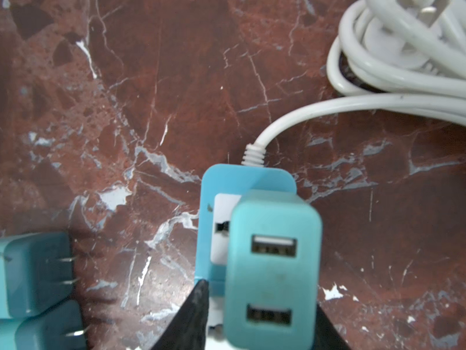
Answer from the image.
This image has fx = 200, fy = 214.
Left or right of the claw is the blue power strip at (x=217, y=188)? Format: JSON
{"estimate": "left"}
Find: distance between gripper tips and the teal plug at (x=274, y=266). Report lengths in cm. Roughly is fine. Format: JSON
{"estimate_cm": 5}
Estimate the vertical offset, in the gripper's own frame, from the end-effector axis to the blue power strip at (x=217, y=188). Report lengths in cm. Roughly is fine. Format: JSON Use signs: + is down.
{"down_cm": -4}
